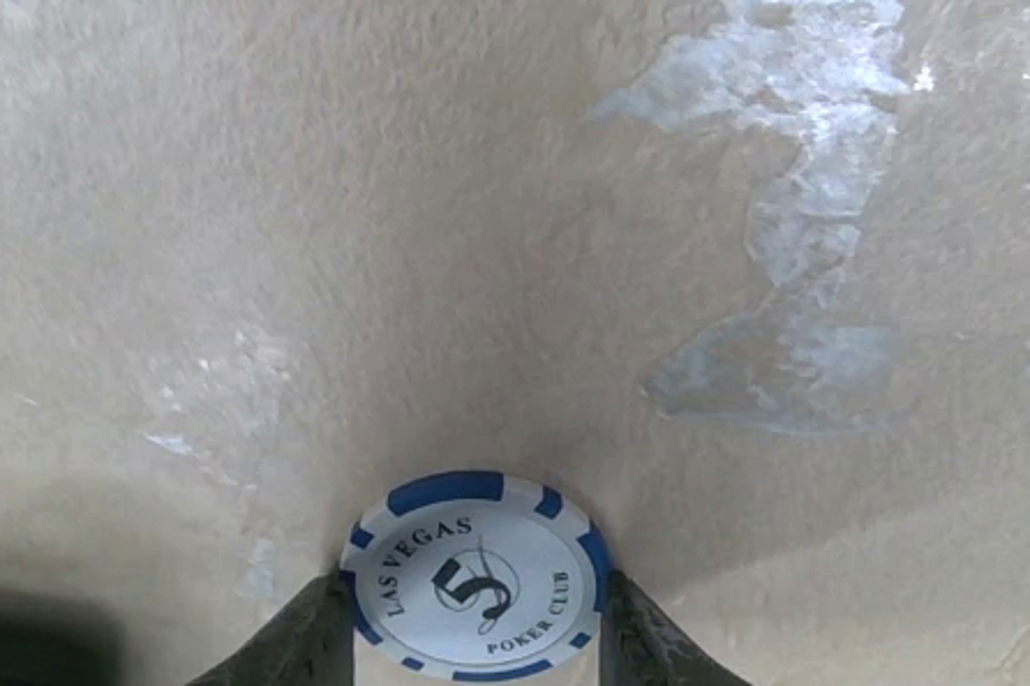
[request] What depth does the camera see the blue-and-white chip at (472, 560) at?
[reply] It's about 14 cm away.
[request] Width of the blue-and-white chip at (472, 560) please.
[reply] My estimate is 4 cm.
